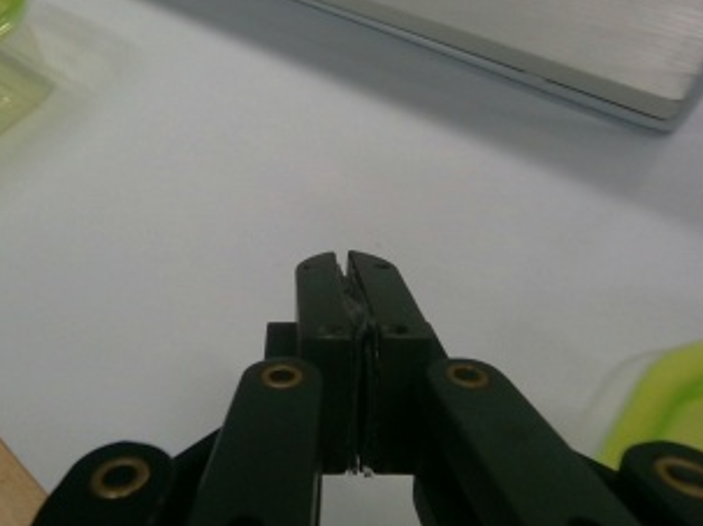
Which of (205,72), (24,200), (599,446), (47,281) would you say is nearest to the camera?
(599,446)

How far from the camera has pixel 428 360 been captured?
0.262 feet

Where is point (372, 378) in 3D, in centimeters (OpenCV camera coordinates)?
(0.3, 1.9, 8.1)

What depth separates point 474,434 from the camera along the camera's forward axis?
0.203 ft

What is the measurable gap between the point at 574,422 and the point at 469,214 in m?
0.083

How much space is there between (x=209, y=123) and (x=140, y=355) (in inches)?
4.59

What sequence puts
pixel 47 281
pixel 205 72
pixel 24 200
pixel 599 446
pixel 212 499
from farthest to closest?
pixel 205 72 > pixel 24 200 > pixel 47 281 > pixel 599 446 > pixel 212 499

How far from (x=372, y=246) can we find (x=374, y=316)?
114 millimetres

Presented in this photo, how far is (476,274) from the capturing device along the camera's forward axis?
0.190m

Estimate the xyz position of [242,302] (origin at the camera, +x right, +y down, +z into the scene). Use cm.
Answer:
(-4.2, 1.5, 18.8)

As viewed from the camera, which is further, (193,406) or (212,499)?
(193,406)

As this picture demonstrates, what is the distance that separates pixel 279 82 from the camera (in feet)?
0.812

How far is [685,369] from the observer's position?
0.171 m

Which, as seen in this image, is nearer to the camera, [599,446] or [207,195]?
[599,446]

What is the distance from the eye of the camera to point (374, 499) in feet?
0.505

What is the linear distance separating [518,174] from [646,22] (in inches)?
3.73

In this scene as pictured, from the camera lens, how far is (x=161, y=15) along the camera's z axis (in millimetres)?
282

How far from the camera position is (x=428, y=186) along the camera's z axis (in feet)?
0.692

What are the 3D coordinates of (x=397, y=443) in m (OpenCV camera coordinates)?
(0.007, 0.029, 0.081)

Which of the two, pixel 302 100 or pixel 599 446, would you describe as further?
pixel 302 100

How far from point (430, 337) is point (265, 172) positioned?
15.6 centimetres

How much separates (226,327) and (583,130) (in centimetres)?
16.8

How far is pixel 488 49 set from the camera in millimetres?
235
